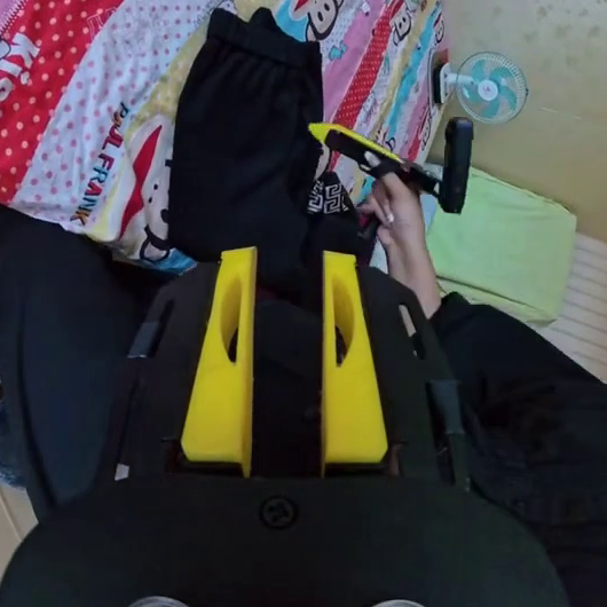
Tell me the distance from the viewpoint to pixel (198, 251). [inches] 13.9in
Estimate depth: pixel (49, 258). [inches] 8.9in
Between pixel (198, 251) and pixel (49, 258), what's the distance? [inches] 6.4in
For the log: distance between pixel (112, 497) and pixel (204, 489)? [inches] 0.7in
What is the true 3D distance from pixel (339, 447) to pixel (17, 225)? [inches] 12.1in
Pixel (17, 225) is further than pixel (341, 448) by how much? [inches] 5.5in
